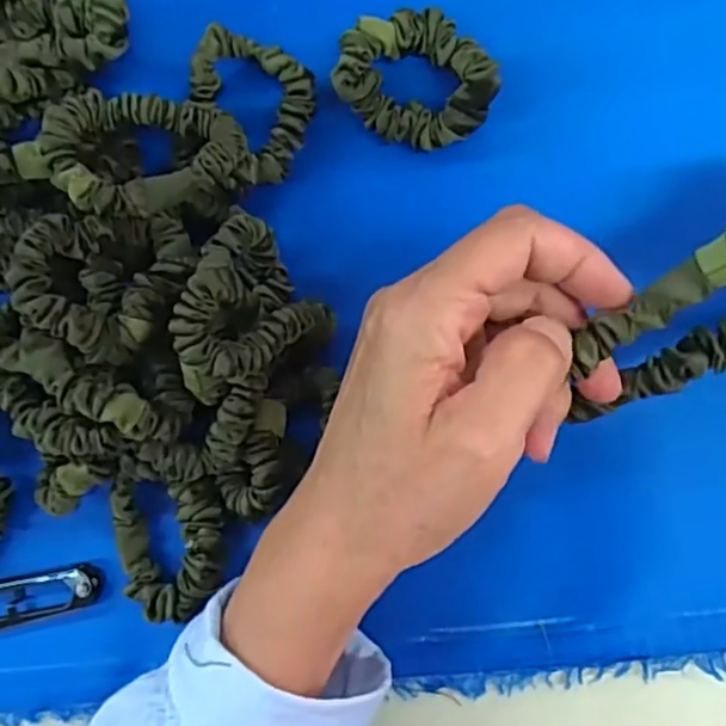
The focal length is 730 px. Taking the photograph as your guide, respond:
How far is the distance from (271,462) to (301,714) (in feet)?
0.30

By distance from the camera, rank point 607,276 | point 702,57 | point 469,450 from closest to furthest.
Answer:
1. point 469,450
2. point 607,276
3. point 702,57

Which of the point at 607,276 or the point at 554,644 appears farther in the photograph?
the point at 554,644

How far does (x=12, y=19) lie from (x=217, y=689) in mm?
276

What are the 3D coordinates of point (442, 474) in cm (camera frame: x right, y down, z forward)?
(2.2, 3.1, 20.4)

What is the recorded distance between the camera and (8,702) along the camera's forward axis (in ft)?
1.05

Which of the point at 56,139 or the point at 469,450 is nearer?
the point at 469,450

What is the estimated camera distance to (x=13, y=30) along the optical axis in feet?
1.00

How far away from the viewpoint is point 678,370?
0.24 meters

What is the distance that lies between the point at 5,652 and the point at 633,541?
0.28 metres

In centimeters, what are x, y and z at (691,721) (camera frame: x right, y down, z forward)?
(12.1, 13.2, 26.8)

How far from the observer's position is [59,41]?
286mm

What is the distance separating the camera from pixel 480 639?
0.29 m

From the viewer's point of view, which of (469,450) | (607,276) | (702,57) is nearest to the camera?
(469,450)

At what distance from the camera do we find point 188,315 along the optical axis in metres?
0.24

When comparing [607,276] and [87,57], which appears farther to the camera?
[87,57]

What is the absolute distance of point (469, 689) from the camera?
288 millimetres

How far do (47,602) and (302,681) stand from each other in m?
0.15

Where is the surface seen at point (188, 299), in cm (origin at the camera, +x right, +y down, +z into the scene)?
(-5.8, -2.1, 24.2)

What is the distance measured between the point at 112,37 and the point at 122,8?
11mm

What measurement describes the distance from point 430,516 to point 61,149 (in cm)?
19.5

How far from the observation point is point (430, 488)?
20.7cm

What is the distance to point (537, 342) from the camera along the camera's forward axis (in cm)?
21.6
